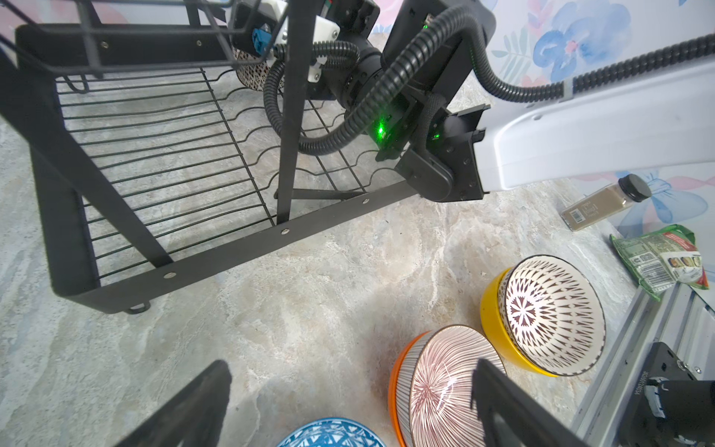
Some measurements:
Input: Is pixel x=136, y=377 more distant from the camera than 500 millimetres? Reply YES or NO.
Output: NO.
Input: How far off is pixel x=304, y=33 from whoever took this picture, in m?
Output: About 0.10 metres.
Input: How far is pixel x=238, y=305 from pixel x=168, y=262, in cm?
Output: About 8 centimetres.
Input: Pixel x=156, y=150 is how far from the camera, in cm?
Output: About 29 centimetres.
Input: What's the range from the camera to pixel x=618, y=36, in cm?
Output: About 46 centimetres.
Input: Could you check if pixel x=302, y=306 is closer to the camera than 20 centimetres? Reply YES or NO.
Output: NO.
